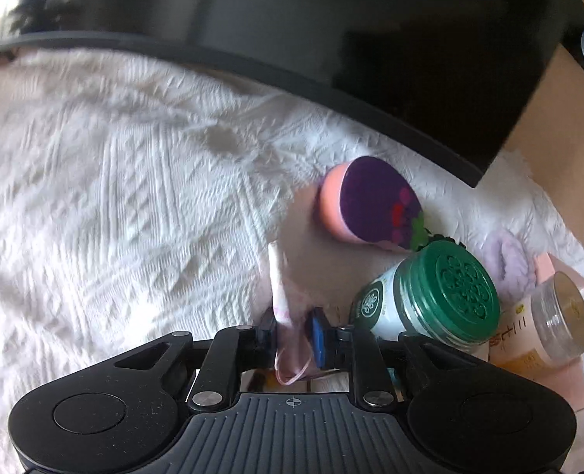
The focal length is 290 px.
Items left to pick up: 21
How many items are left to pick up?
21 items
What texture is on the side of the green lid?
The side of the green lid has fine ridges running around it.
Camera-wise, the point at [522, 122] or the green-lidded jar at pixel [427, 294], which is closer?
The green-lidded jar at pixel [427, 294].
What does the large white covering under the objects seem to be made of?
It seems to be made of soft, quilted fabric.
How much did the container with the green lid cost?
The photo doesn't show a price, so I can't tell what it cost.
